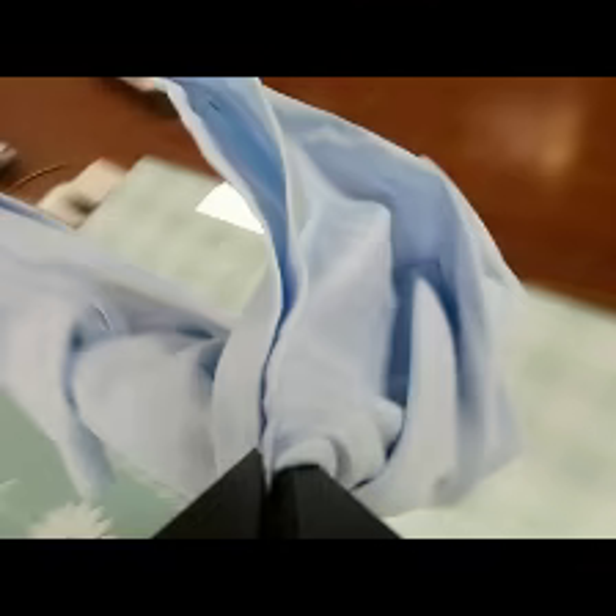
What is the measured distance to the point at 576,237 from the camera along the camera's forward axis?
69.9cm

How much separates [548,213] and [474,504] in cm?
36.0

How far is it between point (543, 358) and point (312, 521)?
1.868 ft

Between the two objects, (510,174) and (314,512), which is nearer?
(314,512)

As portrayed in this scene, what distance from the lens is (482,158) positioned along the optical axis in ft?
2.624

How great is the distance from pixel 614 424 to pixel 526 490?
0.357 feet

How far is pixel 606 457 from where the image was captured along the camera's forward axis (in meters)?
0.570

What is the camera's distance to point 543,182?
753 mm

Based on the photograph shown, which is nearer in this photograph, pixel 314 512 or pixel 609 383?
pixel 314 512

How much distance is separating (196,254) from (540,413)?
17.12 inches

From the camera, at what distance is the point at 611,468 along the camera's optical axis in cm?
56.3

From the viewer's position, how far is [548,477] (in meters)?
0.572

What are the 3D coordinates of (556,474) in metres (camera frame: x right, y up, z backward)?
(0.262, -0.120, -0.573)

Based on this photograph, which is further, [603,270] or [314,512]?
[603,270]

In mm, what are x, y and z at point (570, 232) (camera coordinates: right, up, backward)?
(338, 123, -705)

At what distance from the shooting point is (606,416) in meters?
0.591

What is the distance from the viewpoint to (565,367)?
24.94 inches

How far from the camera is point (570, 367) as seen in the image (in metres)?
0.632

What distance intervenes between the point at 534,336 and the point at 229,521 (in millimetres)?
587

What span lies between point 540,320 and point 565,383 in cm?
7.2

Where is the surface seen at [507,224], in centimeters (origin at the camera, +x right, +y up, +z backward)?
(27.9, 13.7, -73.3)
